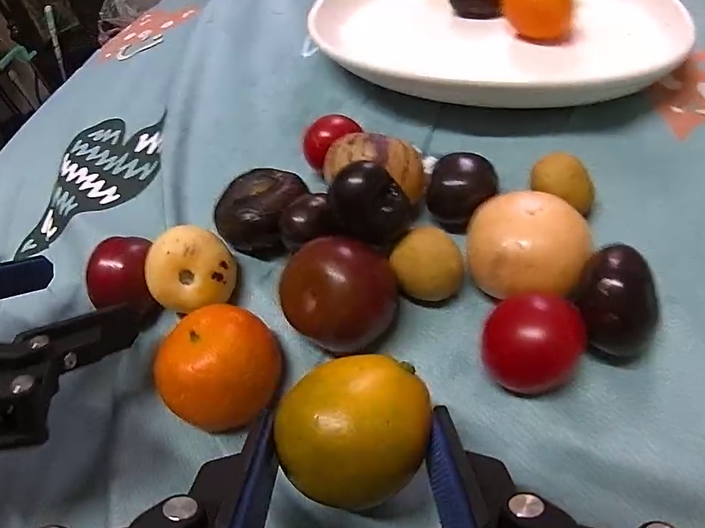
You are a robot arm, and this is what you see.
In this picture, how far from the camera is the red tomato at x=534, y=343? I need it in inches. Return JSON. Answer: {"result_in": 4.9}
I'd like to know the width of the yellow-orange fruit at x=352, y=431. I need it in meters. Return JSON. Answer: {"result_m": 0.038}
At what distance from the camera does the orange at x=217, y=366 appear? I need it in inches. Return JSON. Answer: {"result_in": 5.5}
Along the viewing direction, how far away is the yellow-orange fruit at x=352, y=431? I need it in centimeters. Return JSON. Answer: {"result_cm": 10.1}
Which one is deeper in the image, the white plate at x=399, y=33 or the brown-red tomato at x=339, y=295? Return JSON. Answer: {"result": "white plate"}
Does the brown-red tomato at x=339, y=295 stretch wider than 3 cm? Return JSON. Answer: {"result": true}
